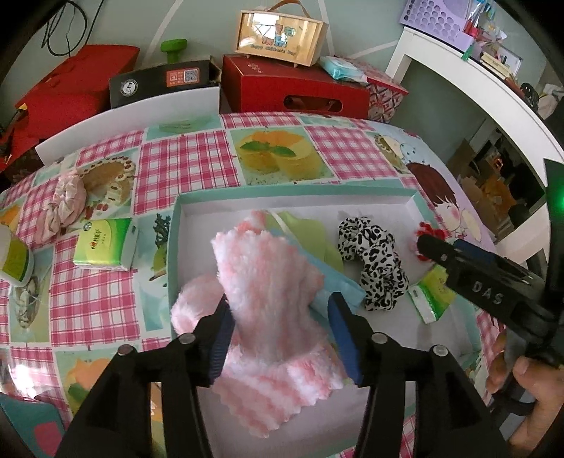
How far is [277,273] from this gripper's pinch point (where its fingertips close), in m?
0.03

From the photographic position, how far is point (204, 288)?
0.439 feet

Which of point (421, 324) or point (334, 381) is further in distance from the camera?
point (421, 324)

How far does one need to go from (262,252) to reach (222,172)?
6.13 inches

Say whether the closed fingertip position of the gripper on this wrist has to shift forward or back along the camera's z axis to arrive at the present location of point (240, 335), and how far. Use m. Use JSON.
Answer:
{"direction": "back", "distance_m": 0.035}

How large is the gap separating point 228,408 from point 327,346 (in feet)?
0.29

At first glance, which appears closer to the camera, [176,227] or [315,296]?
[315,296]

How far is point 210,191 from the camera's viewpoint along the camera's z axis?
180 mm

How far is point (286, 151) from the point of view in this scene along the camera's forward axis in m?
0.27

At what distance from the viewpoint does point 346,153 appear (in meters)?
0.30

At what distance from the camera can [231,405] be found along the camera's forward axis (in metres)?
0.12

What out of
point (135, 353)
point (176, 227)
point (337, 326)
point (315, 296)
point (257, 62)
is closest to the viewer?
point (135, 353)

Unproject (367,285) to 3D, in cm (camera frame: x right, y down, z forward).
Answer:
(7.2, 3.6, 16.9)

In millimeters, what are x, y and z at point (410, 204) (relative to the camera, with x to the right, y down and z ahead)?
(179, -52, 259)

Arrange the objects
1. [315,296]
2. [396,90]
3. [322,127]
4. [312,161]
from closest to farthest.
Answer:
[315,296]
[312,161]
[322,127]
[396,90]

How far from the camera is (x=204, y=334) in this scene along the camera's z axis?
0.08m

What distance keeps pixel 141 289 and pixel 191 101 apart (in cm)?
30.8

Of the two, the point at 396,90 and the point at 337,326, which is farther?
the point at 396,90

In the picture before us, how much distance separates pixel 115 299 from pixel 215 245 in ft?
0.39

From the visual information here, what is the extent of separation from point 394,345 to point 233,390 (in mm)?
119

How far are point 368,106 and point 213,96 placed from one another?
0.38 meters

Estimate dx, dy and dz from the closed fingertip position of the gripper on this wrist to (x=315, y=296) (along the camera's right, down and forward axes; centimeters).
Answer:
(2.3, 0.1, 1.0)

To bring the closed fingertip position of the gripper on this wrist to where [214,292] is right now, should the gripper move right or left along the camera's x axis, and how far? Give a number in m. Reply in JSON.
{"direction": "left", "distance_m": 0.042}

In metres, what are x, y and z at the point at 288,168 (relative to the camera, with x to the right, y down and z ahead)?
(0.008, -0.090, 0.254)

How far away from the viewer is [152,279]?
6.40 inches

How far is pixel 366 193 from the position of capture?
23.3 centimetres

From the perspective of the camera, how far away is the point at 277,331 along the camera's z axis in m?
0.10
